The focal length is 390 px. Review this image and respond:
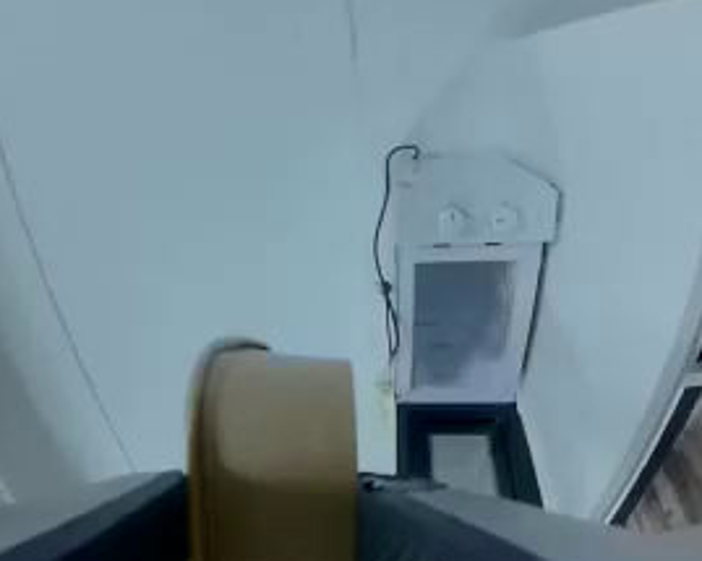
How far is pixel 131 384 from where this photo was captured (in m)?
1.44

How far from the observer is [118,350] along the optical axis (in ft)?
4.47

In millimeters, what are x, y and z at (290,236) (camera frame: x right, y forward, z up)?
(-163, 1075, 123)

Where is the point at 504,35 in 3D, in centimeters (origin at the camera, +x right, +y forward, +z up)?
(36.0, 79.6, 53.6)

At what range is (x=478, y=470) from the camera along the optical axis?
686 mm

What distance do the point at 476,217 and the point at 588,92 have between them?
0.847ft

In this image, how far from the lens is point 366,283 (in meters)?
1.12

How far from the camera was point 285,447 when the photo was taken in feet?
0.36

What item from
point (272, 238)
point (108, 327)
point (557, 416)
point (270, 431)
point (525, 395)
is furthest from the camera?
point (108, 327)

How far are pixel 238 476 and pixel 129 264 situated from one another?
1282mm

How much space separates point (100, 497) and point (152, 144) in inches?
44.02

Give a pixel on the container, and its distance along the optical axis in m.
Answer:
[275,494], 0.103 m

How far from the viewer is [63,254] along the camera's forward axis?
1177mm

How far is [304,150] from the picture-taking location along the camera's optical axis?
96.3 centimetres

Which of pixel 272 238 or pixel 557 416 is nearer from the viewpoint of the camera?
pixel 557 416

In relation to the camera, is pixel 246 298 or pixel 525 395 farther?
pixel 246 298

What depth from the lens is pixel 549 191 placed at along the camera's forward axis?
0.65m

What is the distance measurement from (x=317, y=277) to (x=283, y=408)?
1019 mm
